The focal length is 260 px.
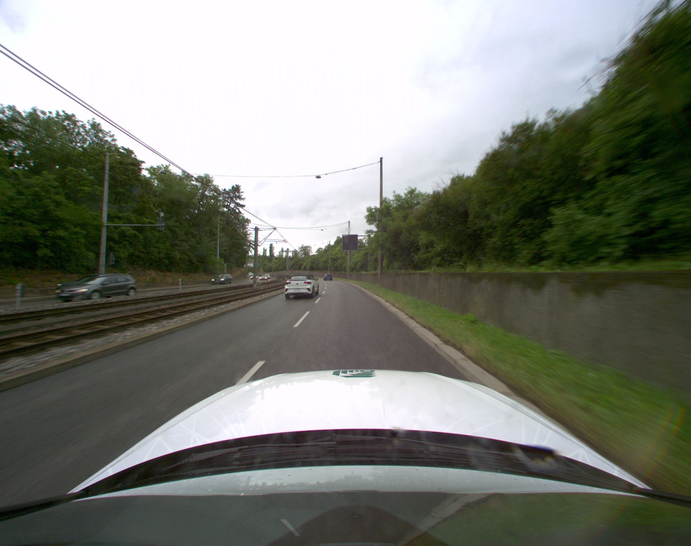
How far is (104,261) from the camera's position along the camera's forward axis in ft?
75.6

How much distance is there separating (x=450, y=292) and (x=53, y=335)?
11.3 m

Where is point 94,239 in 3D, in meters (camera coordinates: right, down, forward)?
(-22.62, -2.82, 22.85)

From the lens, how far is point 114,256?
24.8 meters

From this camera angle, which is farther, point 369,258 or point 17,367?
point 369,258

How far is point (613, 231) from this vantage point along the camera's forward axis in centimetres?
472

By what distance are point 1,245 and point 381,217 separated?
25.9 meters

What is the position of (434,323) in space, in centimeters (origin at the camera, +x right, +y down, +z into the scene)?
(204, 124, 626)

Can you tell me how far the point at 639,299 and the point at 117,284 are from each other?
72.6ft

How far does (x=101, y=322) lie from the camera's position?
8.48 meters

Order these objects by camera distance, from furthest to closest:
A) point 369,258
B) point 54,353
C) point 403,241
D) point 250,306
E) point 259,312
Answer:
1. point 369,258
2. point 403,241
3. point 250,306
4. point 259,312
5. point 54,353

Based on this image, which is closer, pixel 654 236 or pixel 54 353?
pixel 654 236

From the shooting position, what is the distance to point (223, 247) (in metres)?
57.5

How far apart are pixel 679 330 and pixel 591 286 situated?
3.48 ft

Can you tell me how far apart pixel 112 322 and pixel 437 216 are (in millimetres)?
11850

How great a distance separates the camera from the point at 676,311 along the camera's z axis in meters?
2.62

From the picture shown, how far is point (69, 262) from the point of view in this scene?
21.0 m

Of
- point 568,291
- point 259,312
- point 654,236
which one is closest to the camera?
point 568,291

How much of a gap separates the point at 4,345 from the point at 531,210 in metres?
13.8

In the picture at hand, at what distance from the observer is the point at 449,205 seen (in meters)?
9.31

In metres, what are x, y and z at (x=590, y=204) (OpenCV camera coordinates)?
(5.10, -1.41, 5.48)

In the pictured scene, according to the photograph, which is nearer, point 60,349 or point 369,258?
point 60,349

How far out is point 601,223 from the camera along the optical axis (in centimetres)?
513
